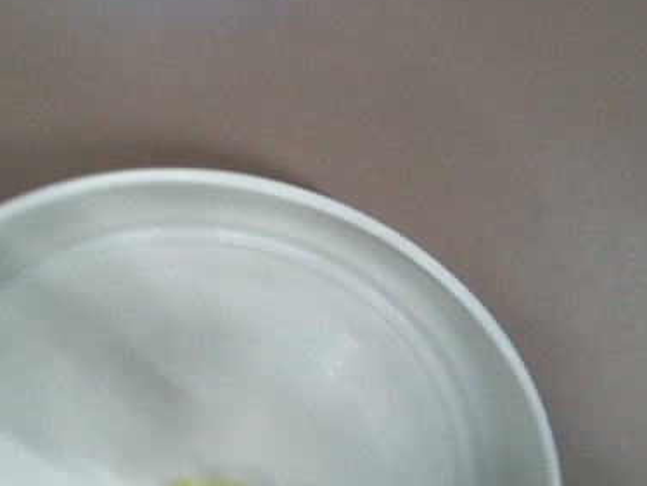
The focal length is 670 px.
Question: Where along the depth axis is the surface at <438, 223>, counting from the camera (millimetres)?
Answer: Approx. 184mm

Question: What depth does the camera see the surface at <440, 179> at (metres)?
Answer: Approx. 0.182m

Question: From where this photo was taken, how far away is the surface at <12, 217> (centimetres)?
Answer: Approx. 15.0cm

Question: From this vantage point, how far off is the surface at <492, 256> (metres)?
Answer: Approx. 0.187m

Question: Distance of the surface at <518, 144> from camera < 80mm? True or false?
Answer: False

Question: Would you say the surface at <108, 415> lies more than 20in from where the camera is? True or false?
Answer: False

